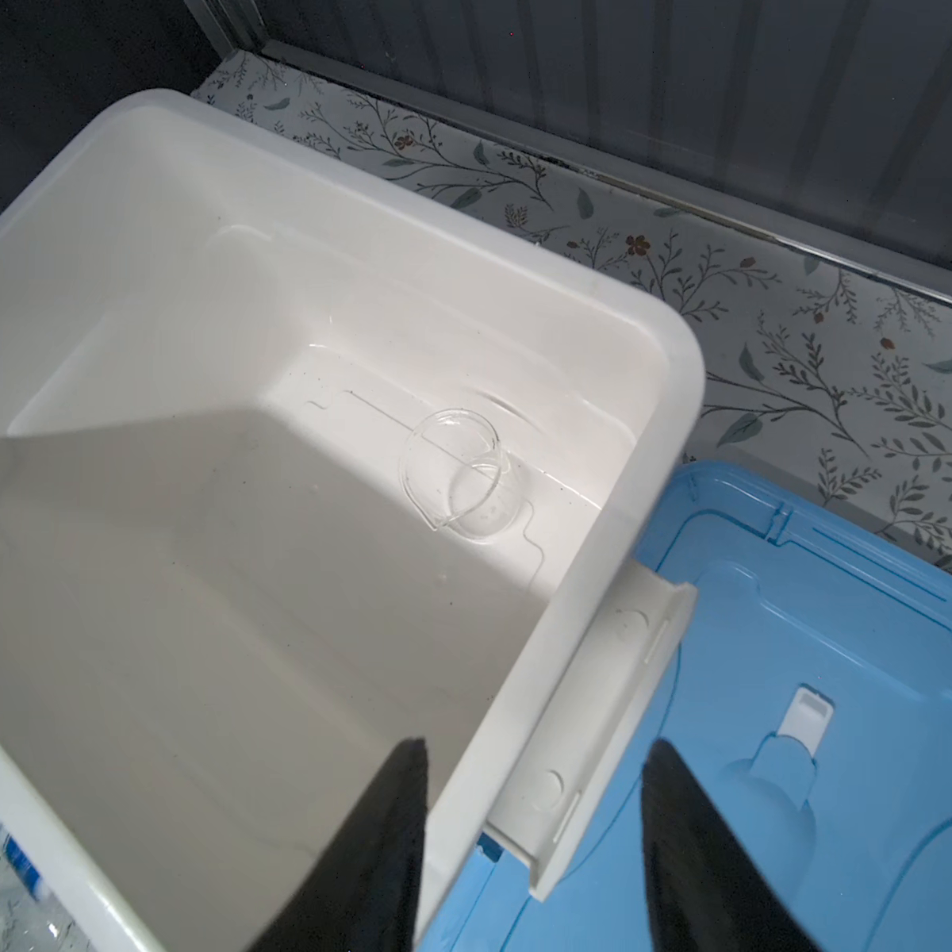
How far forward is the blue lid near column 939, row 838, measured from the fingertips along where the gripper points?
0.087 meters
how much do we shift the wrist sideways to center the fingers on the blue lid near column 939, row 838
right: 0.194 meters
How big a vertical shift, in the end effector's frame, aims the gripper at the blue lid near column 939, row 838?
down: 0.175 meters
